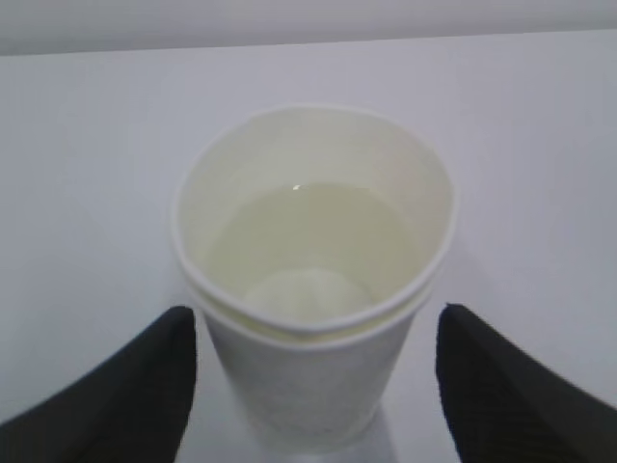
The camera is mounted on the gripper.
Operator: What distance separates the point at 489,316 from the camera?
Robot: approx. 19.5cm
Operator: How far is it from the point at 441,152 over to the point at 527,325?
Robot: approx. 12.2cm
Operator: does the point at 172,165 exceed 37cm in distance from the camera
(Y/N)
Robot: N
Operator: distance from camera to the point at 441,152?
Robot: approx. 28.2cm
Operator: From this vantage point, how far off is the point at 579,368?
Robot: approx. 17.8cm
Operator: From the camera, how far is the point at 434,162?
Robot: approx. 27.1cm
